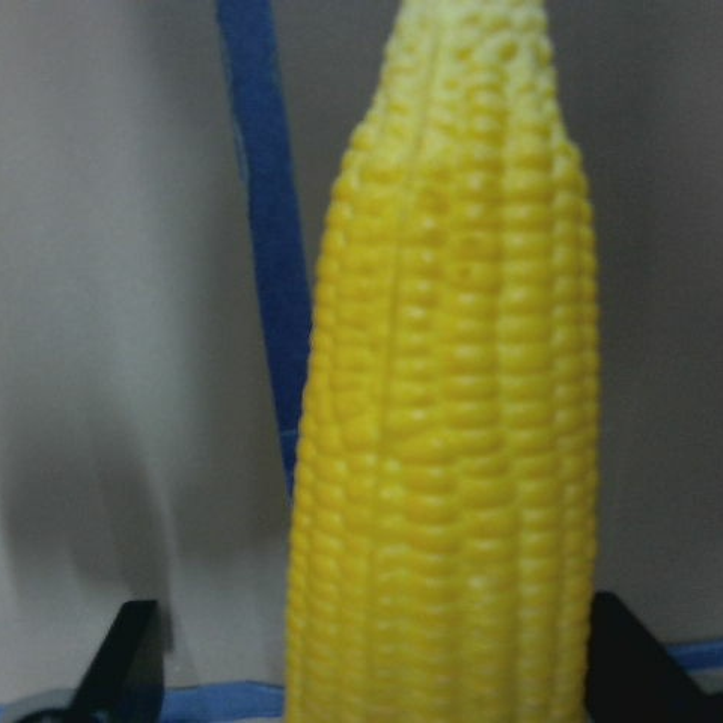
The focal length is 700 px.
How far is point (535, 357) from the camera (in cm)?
9.9
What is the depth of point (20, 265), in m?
0.14
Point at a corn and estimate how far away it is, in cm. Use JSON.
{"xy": [451, 424], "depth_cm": 9.9}
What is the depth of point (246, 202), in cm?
13.4
